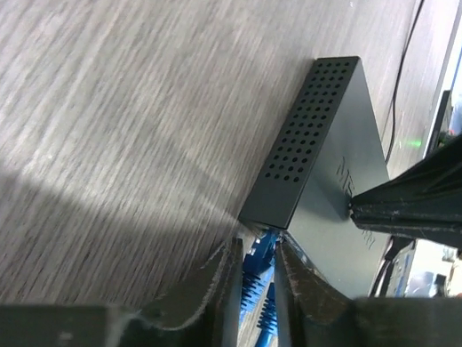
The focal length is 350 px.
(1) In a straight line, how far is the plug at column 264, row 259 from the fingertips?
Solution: 0.3in
